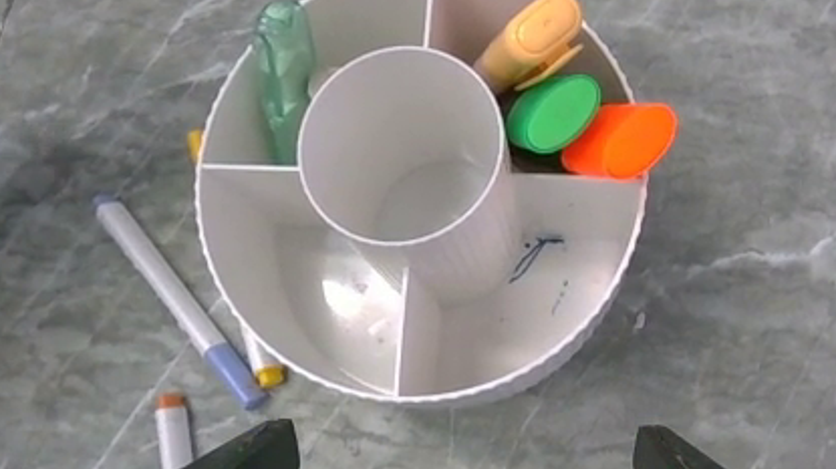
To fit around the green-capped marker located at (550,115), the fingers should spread 3 centimetres.
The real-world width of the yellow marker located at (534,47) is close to 2 centimetres.
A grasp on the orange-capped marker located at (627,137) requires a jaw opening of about 3 centimetres.
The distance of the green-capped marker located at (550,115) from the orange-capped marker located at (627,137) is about 2 centimetres.
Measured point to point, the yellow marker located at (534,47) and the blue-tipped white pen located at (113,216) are 23 centimetres apart.
